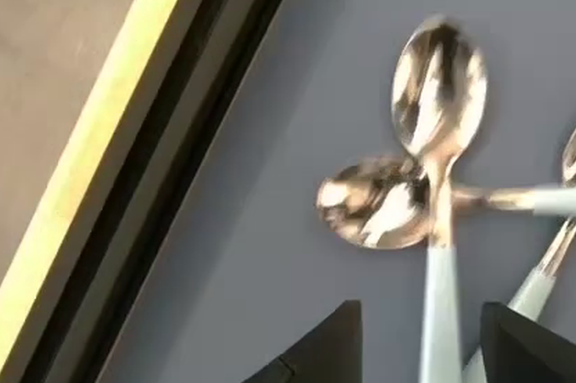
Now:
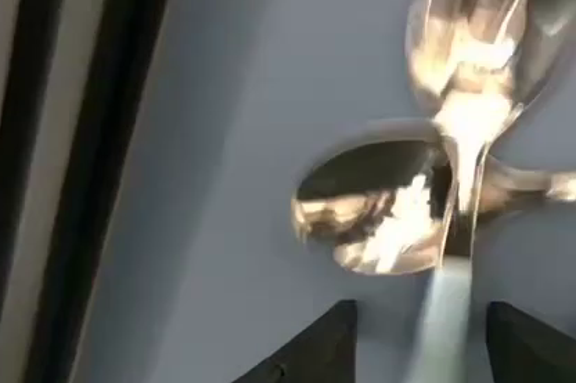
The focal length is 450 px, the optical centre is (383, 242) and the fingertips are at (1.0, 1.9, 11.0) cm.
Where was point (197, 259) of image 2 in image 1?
[245, 234]
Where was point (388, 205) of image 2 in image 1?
[382, 199]
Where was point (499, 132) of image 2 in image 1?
[454, 159]
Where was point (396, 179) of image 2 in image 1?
[389, 183]
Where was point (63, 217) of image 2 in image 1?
[158, 198]
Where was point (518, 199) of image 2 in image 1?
[464, 202]
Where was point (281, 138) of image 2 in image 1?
[311, 153]
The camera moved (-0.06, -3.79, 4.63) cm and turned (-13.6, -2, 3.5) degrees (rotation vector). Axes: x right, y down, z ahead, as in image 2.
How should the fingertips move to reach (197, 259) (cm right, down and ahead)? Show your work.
Match in image 1: (245, 234)
Lens distortion: small
Without the rotation = (245, 234) rotated by (13.6, 2, -3.5) degrees = (255, 134)
Parallax in y = 134 - 259 = -125 px
Pixels from centre = 134 - 242 = -108 px
Depth = (focal length * move down - pixels from centre * move ahead) / parallax = (450 * (-3.79) - (-108) * 4.63) / (-125) = (-1705.5 - (-500.04)) / (-125) = -1205.46 / (-125) = 9.6 cm
Right of the camera = (x - centre x) * depth / focal length = (197 - 383) * 9.6 / 450 = -4.0 cm
Down from the camera = (y - centre y) * depth / focal length = (259 - 242) * 9.6 / 450 = 0.4 cm
From the fingertips = (right, down, depth) - fingertips = (-4.0, 0.4, 9.6) - (1.0, 1.9, 11.0) = (-5.0, -1.5, -1.4) cm
Between the fingers? no
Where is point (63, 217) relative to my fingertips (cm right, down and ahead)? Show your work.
Match in image 1: (158, 198)
Lens distortion: small
Without the rotation = (158, 198) rotated by (13.6, 2, -3.5) degrees = (161, 101)
Parallax in y = 101 - 217 = -116 px
Pixels from centre = 101 - 242 = -141 px
Depth = (focal length * move down - pixels from centre * move ahead) / parallax = (450 * (-3.79) - (-141) * 4.63) / (-116) = (-1705.5 - (-652.83)) / (-116) = -1052.67 / (-116) = 9.1 cm
Right of the camera = (x - centre x) * depth / focal length = (63 - 383) * 9.1 / 450 = -6.5 cm
Down from the camera = (y - centre y) * depth / focal length = (217 - 242) * 9.1 / 450 = -0.5 cm
From the fingertips = (right, down, depth) - fingertips = (-6.5, -0.5, 9.1) - (1.0, 1.9, 11.0) = (-7.5, -2.4, -1.9) cm
Between the fingers? no
